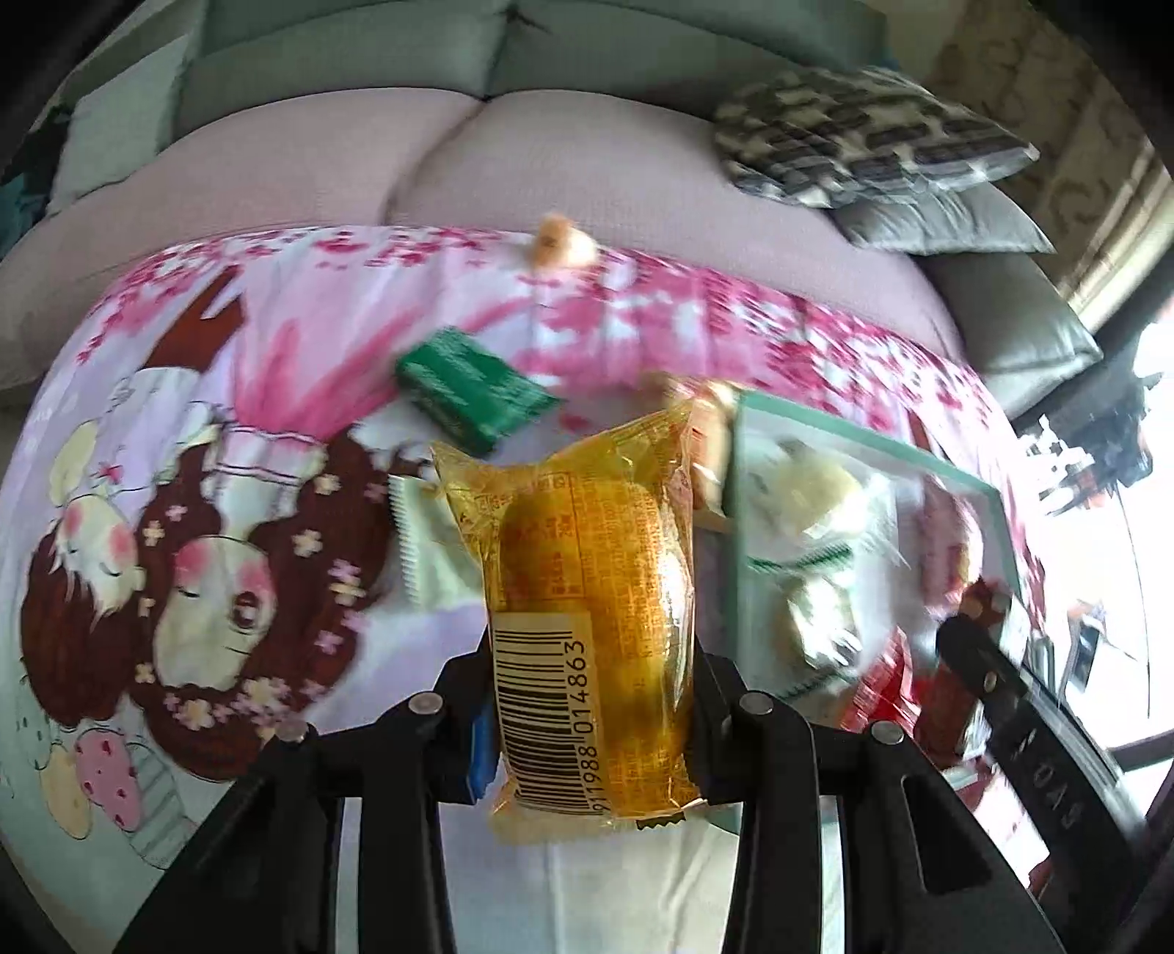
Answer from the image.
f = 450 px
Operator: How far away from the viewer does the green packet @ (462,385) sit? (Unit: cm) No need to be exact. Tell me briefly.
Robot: In camera coordinates, the green packet @ (462,385) has a depth of 21 cm.
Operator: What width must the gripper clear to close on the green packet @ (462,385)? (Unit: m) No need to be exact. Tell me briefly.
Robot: The breadth of the green packet @ (462,385) is about 0.05 m.
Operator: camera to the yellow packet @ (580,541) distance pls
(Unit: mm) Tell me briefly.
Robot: Looking through the camera, the yellow packet @ (580,541) is about 76 mm away.
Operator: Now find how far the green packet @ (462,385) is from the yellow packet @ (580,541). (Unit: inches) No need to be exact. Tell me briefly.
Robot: A string stretched from the yellow packet @ (580,541) to the green packet @ (462,385) would measure 6 in.
